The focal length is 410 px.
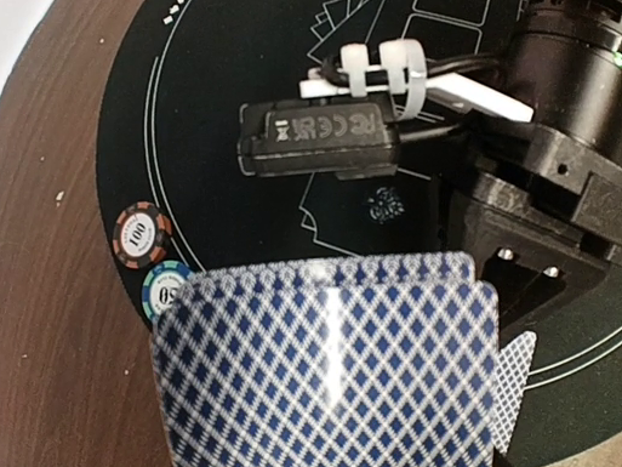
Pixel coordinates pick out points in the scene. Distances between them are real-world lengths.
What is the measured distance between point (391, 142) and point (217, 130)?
150mm

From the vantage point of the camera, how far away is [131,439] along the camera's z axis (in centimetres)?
22.2

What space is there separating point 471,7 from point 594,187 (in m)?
0.181

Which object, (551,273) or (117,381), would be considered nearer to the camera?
(551,273)

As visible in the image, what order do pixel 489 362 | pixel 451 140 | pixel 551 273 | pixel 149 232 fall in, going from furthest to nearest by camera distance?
pixel 149 232 → pixel 451 140 → pixel 551 273 → pixel 489 362

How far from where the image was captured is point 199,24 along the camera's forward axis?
264 mm

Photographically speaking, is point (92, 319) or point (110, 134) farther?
point (110, 134)

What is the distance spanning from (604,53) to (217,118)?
0.210m

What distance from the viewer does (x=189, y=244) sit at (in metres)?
0.231

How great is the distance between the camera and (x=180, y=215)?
0.236 metres

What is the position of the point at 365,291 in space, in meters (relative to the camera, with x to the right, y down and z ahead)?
(0.008, 0.009, 0.061)

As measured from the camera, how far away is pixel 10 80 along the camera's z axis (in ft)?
1.081

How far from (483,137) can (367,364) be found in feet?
0.324

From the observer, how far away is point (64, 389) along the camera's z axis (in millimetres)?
242

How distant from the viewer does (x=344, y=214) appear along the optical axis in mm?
212

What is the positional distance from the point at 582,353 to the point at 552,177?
0.130 metres

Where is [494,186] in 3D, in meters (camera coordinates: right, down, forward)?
(0.054, -0.014, 0.112)

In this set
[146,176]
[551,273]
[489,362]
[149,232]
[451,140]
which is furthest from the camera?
[146,176]

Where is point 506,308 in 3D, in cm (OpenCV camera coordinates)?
(7.4, 2.9, 14.1)

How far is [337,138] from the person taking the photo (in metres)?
0.122

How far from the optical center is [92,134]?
27.4cm

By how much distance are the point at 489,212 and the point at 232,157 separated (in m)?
0.162

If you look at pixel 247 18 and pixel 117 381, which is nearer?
pixel 117 381
